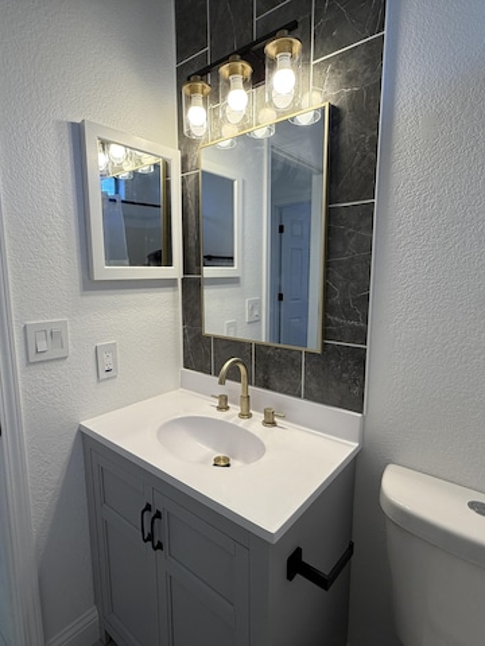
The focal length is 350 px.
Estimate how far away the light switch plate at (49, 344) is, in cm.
107.6
